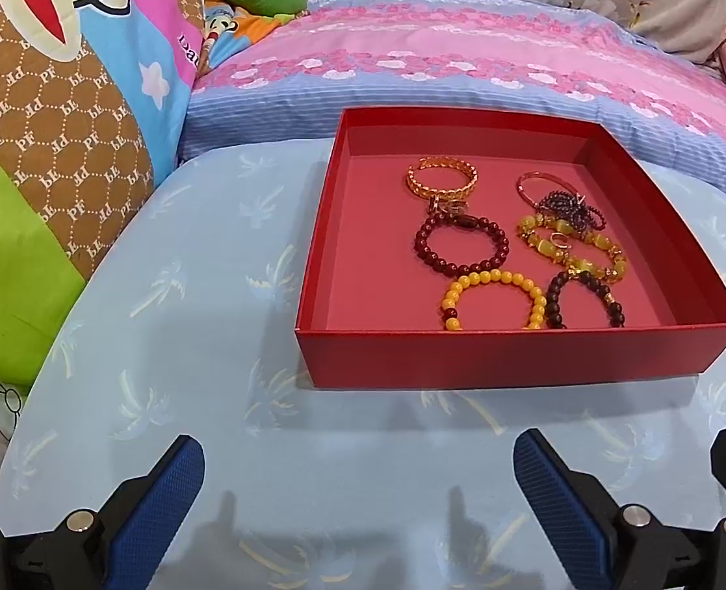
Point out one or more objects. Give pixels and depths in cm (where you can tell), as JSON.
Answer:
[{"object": "beaded bracelets", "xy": [495, 301]}, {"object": "shallow red cardboard tray", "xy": [518, 346], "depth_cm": 16.0}]

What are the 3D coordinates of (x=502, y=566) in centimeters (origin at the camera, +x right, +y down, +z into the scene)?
(6.1, 11.4, 13.4)

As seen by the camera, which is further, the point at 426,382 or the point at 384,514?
the point at 426,382

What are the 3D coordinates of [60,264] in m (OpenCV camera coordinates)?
(-0.239, -0.029, 0.250)

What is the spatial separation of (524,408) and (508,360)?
3.4 cm

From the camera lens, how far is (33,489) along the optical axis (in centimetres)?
15.5

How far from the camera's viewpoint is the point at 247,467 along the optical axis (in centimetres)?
17.2

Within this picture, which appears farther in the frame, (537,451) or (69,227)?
(69,227)

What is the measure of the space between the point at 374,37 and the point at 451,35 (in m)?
0.135

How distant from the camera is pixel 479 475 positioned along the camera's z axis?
6.41 inches

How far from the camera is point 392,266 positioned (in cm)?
25.4

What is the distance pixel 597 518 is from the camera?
0.059 meters

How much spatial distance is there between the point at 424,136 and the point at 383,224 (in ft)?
0.364

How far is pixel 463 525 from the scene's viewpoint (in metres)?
0.148

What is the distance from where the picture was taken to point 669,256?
0.217 metres

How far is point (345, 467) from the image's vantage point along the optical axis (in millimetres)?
171

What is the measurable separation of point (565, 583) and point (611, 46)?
3.297ft

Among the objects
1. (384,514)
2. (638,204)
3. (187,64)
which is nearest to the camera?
(384,514)
